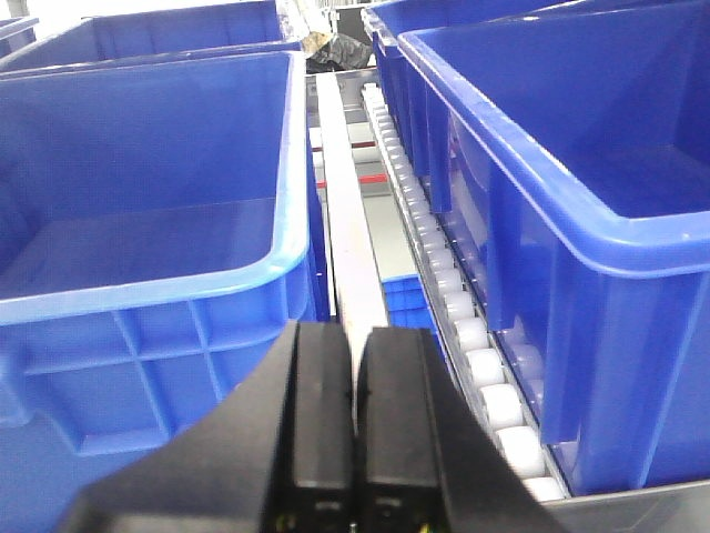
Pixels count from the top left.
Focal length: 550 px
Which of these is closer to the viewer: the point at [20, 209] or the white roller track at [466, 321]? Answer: The white roller track at [466, 321]
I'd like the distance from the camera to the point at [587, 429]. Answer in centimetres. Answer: Approx. 26.3 cm
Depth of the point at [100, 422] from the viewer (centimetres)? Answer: Approx. 22.8 cm
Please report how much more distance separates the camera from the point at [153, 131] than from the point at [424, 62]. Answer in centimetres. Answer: Approx. 11.0 cm
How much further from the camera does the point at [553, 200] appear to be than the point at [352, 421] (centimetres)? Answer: Approx. 13.2 cm
